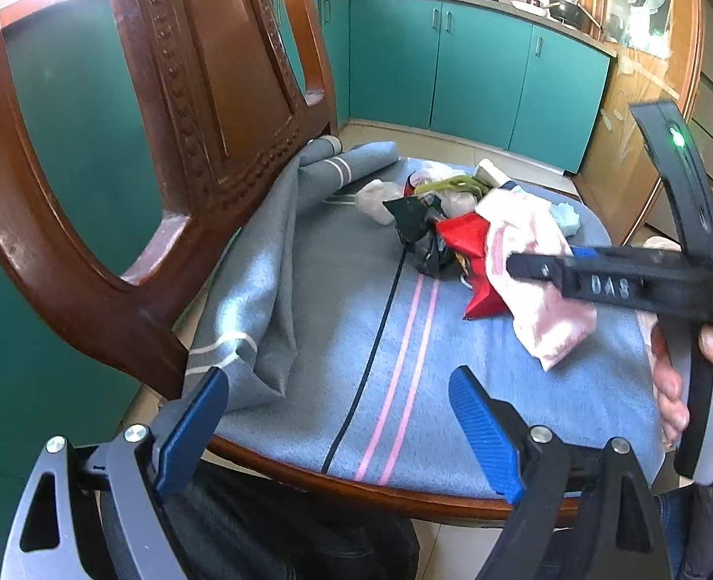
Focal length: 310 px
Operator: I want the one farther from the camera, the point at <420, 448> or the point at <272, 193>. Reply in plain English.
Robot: The point at <272, 193> is more distant.
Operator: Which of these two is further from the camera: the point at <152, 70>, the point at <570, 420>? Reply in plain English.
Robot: The point at <570, 420> is deeper.
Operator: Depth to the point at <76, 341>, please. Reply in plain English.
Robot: 0.100 m from the camera.
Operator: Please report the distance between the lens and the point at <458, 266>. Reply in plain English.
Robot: Somewhere near 0.280 m.
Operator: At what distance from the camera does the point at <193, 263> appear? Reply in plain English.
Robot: 0.177 m from the camera.
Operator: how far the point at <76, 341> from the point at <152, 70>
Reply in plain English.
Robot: Best guess: 0.154 m.
